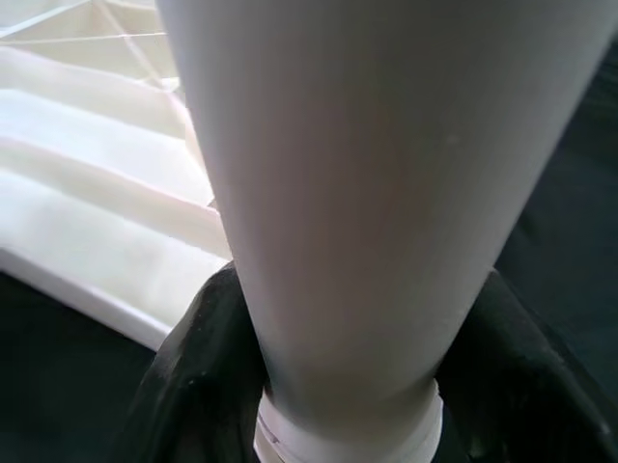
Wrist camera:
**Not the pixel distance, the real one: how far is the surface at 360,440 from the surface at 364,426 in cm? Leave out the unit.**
0.5

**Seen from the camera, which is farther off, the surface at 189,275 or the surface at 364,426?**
surface at 189,275

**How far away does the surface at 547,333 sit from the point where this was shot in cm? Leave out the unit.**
5.9

